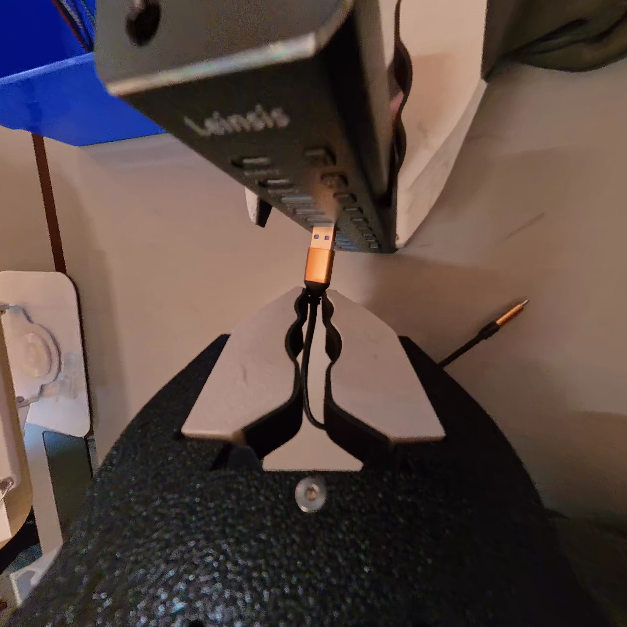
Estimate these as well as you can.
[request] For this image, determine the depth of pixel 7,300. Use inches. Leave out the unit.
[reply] 14.7
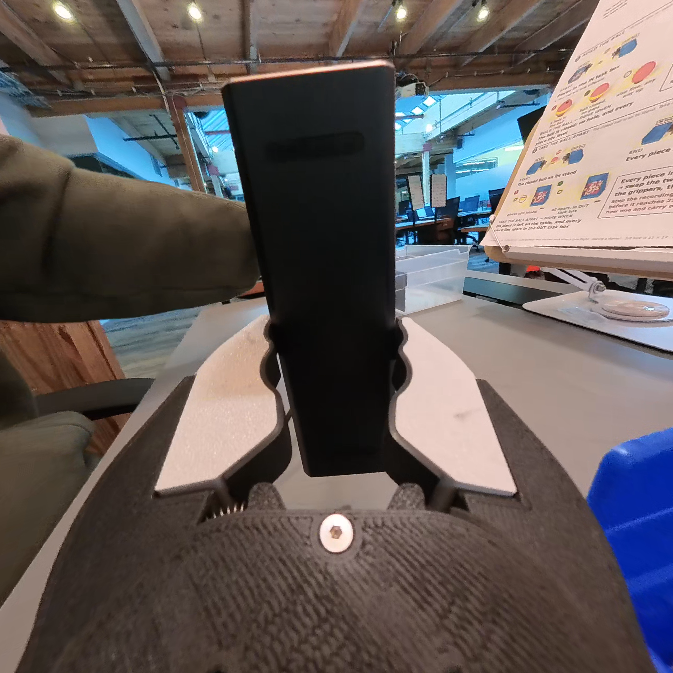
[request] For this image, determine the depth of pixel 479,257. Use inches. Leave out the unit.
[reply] 189.9
